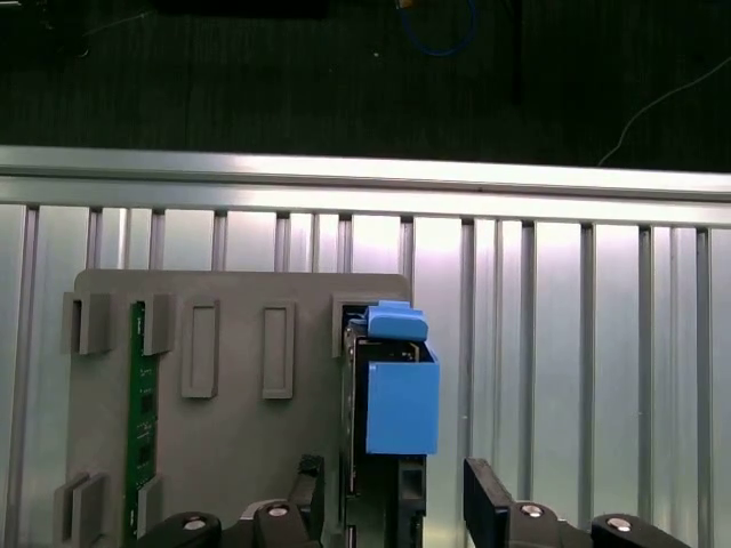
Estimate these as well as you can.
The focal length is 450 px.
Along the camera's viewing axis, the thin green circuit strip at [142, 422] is 25.6 cm out.
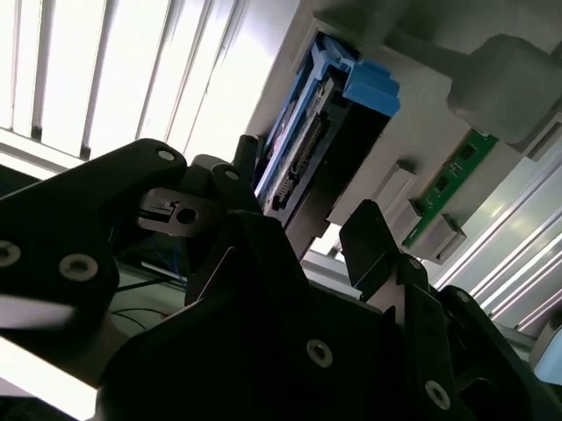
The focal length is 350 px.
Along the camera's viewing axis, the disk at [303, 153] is 12.2 cm out.
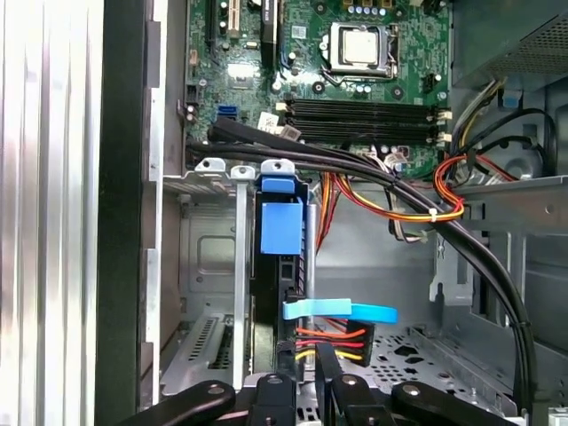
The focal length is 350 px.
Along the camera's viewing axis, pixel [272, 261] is 18.4 cm out.
